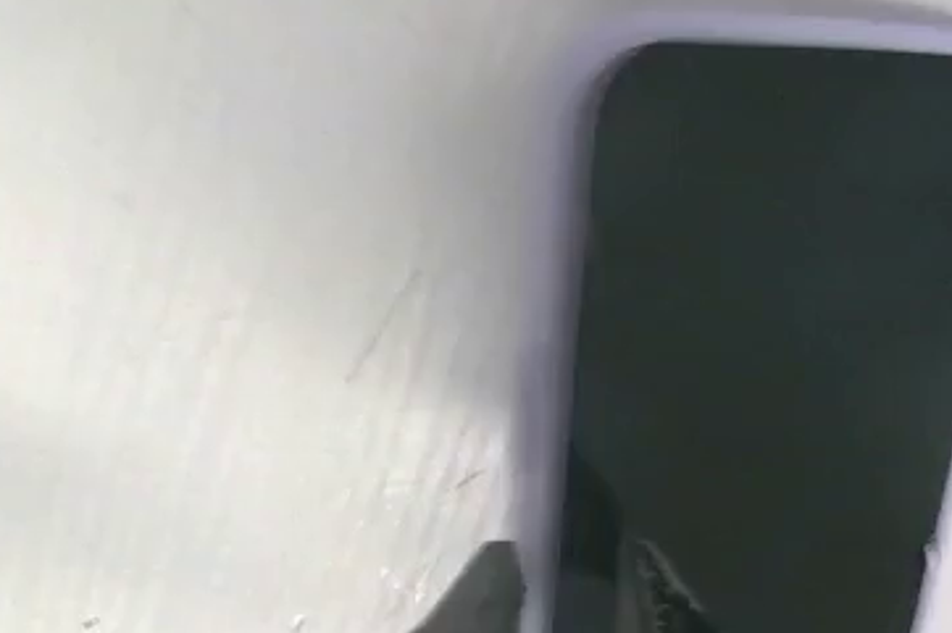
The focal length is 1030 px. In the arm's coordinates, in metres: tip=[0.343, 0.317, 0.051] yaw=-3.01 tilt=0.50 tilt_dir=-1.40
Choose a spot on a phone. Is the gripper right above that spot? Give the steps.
Phone: at (792, 190)
Where the gripper would land: (573, 481)
Offset right in the picture ≈ 0.034 m
Offset up in the picture ≈ 0.049 m
Picture right, in the arm's axes = (cos(yaw), sin(yaw)) = (cos(-3.01), sin(-3.01)) = (-0.991, -0.131)
Picture up, in the arm's axes = (-sin(yaw), cos(yaw)) = (0.131, -0.991)
Move = offset right × picture right + offset up × picture up = 0.034 × (-0.991, -0.131) + 0.049 × (0.131, -0.991) = (-0.027, -0.053) m
Goal = tip + move = (0.343, 0.317) + (-0.027, -0.053) = (0.316, 0.264) m
Distance to move = √((-0.027)² + (-0.053)²) = 0.059 m
Lined up (within 0.02 m)? 0.059 ≥ 0.02, so no
